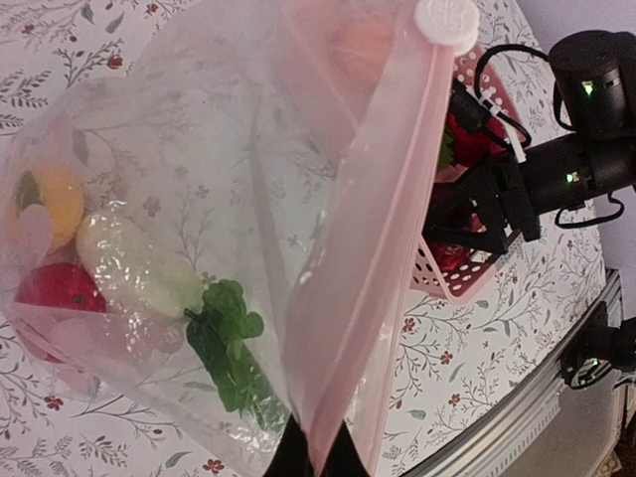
### How far away does point <519, 31> sit from the point where this was shot? Use a full sentence.
The depth of point <519, 31> is 0.477 m.

### How far from the camera would you say point <532, 47> is? Use a full sentence.
From the lens, point <532, 47> is about 0.486 m away.

### From where this photo was taken, how far away is point <110, 410>? Use a full sentence.
From the lens, point <110, 410> is about 0.237 m away.

